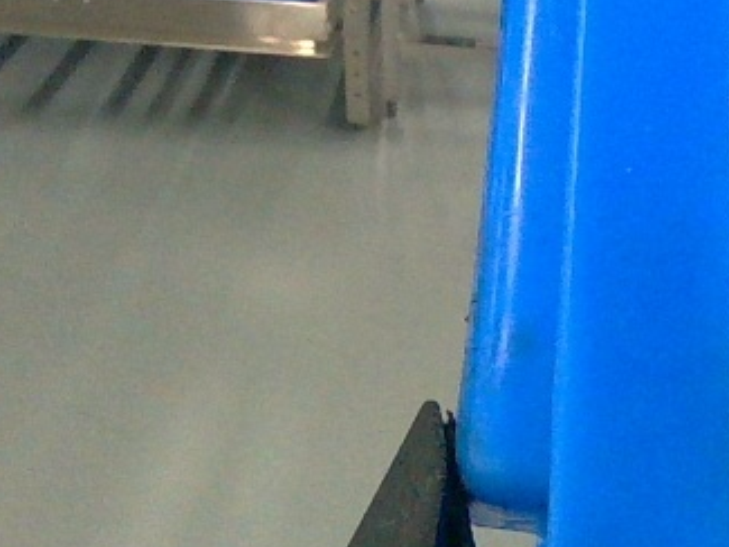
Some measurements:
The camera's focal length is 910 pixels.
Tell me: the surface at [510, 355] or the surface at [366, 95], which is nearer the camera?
The surface at [510, 355].

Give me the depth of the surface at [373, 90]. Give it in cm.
184.2 centimetres.

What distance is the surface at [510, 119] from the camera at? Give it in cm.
8.2 centimetres.

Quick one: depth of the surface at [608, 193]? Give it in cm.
7.4 centimetres.

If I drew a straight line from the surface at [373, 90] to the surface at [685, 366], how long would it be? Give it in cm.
181.4 centimetres.

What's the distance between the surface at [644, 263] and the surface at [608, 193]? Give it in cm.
0.7 centimetres.

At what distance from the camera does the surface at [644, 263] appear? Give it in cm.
7.2 centimetres.

